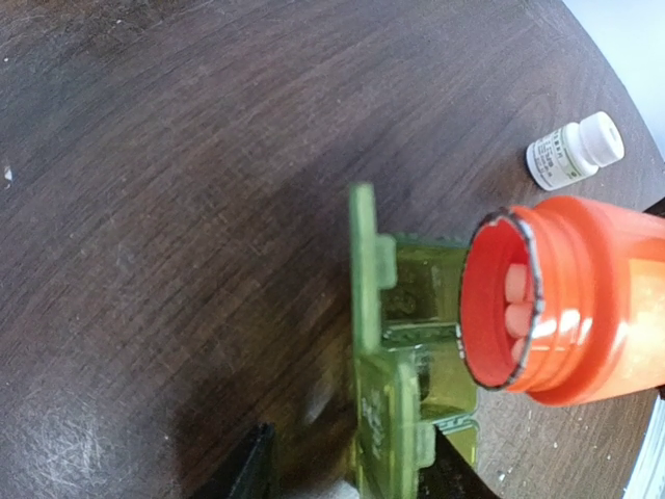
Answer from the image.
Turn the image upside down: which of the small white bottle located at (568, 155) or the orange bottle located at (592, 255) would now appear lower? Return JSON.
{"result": "the small white bottle"}
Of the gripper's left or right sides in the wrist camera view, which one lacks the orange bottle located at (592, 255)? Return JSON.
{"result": "left"}
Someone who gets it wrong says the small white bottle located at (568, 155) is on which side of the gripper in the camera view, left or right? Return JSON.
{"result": "left"}
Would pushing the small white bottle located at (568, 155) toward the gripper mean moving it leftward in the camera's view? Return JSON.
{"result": "yes"}
